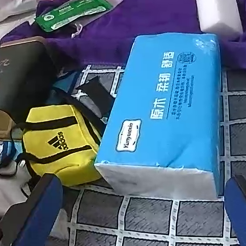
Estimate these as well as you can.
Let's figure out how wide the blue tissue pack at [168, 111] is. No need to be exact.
9 centimeters
